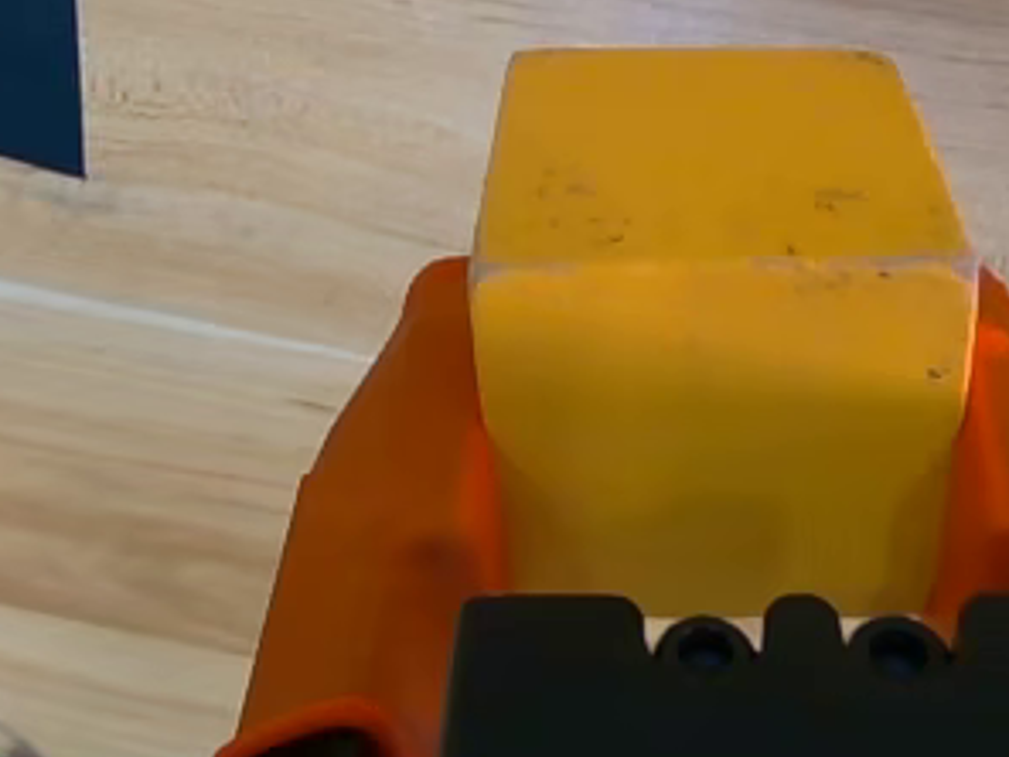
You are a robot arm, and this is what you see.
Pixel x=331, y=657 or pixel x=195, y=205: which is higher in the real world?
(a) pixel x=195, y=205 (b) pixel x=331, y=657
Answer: (b)
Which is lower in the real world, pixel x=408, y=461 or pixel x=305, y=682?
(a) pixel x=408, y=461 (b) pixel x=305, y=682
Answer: (a)
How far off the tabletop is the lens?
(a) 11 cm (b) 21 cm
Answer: (b)
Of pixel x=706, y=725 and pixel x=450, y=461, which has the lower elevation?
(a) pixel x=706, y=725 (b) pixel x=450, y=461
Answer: (b)
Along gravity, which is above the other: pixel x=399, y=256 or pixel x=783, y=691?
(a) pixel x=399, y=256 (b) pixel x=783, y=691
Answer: (b)
